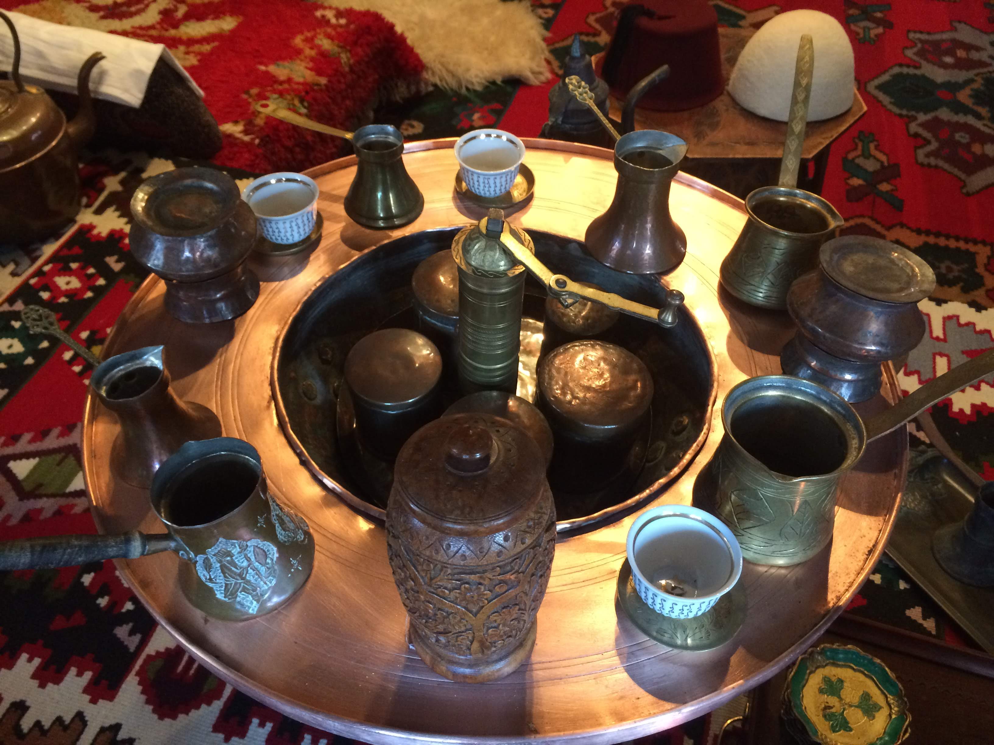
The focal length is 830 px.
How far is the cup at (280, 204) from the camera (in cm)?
73.1
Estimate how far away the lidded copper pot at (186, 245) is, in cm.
66.8
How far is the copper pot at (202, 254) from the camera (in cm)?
66.8
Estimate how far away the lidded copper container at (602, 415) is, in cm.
62.9
